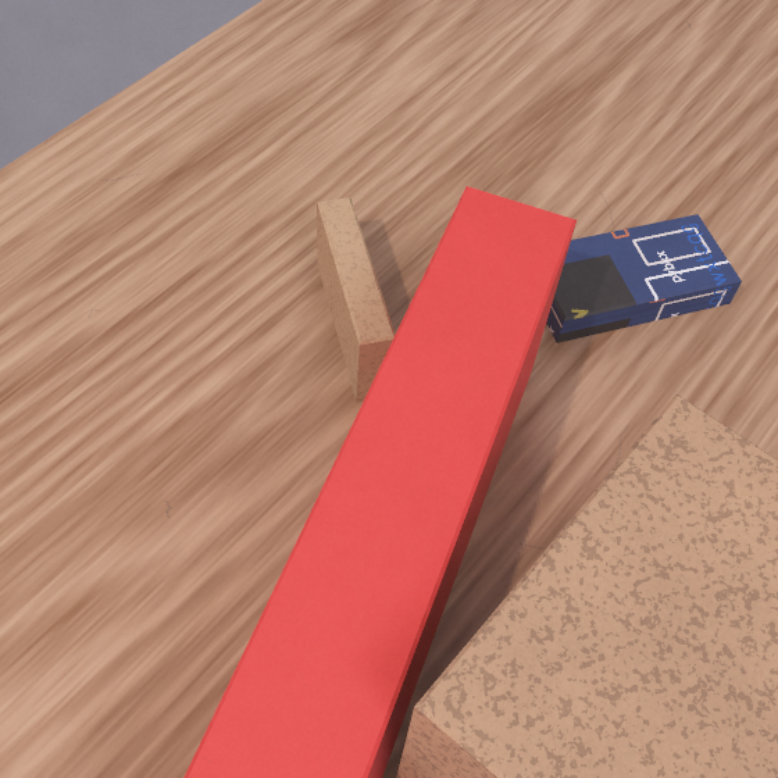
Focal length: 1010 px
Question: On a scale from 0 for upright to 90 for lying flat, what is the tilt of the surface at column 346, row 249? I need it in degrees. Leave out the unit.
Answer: 90

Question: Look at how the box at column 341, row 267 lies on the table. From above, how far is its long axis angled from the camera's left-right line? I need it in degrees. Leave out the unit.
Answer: 76

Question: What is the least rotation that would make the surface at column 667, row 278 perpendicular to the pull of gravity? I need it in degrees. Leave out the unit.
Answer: 0

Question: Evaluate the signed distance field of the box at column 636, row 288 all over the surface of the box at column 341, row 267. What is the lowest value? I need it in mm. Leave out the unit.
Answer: 54

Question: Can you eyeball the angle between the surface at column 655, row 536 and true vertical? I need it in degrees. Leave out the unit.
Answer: 90

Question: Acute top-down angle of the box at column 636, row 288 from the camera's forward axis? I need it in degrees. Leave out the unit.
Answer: 68

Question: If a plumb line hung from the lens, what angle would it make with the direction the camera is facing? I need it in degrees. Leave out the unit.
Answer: 34

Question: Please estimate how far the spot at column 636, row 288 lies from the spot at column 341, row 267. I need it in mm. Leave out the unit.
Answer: 94

